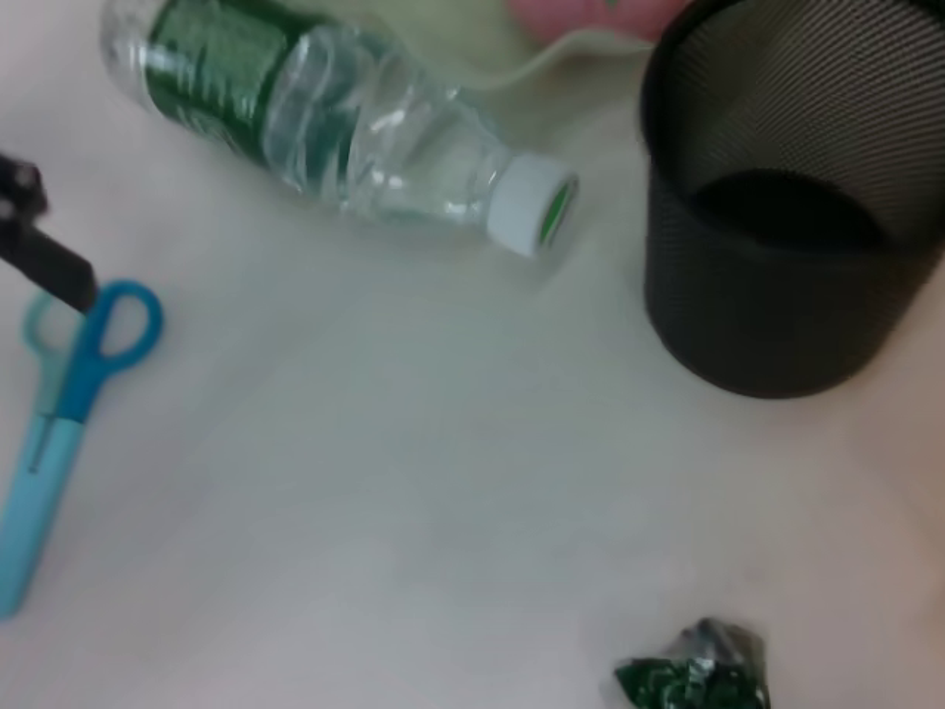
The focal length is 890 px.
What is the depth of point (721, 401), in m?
0.287
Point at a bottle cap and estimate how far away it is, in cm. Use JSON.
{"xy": [536, 191], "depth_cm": 27.6}
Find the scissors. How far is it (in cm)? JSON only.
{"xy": [74, 372], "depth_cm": 32.0}
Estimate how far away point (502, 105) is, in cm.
34.3
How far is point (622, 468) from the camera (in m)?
0.284
